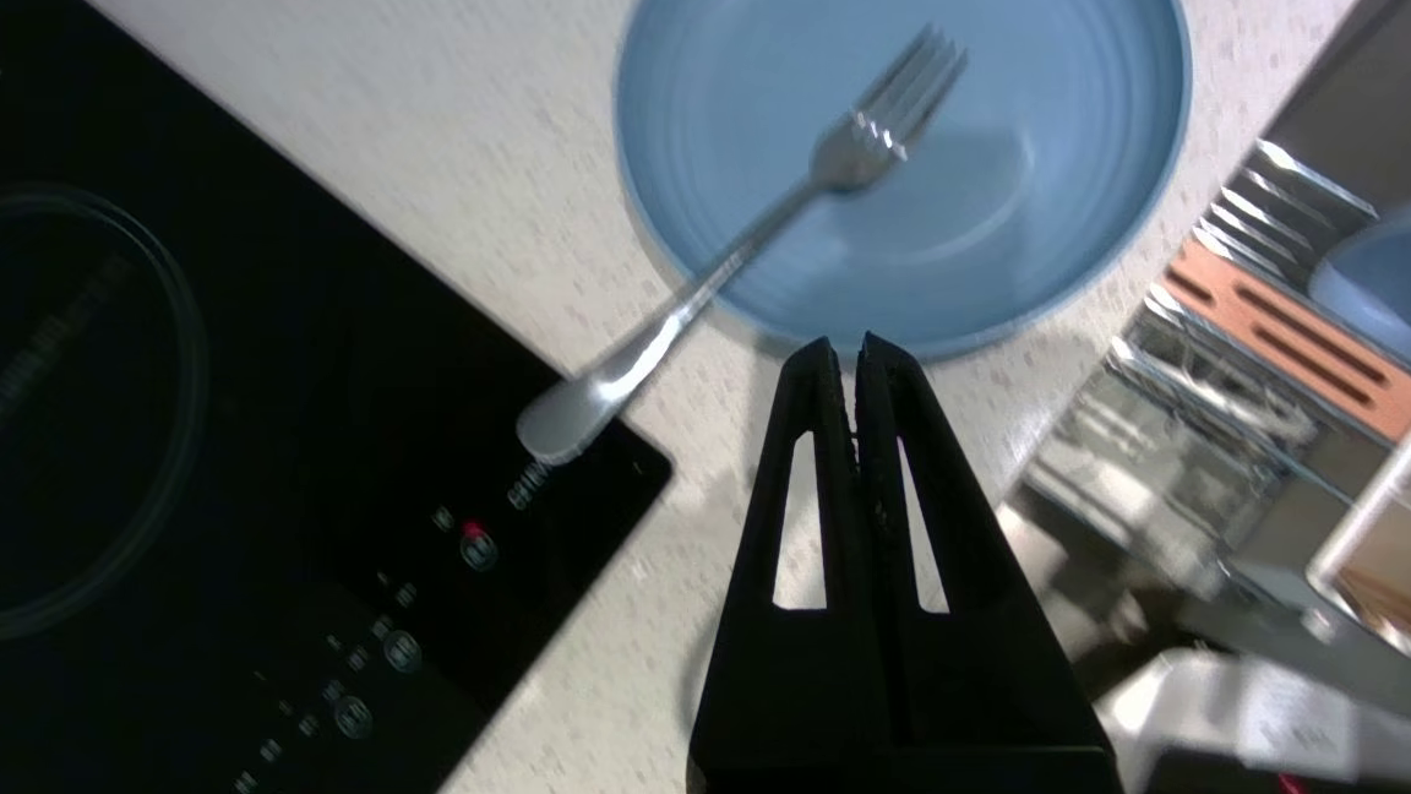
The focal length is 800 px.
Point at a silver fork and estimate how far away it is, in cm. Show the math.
Pixel: (771, 230)
Opposite edges: (533, 458), (962, 48)
Apparent span = √((962 - 533)² + (458 - 48)²) = 593 px
Actual span ≈ 21.3 cm
Distance from the camera = focal length × actual span / apparent span = 800 × 21.3 / 593 = 28.7 cm
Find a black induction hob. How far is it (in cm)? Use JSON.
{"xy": [232, 469], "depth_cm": 31.0}
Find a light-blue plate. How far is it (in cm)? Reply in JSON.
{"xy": [998, 168], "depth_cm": 28.6}
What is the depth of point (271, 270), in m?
0.32
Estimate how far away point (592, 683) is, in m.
0.28
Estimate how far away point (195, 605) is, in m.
0.30
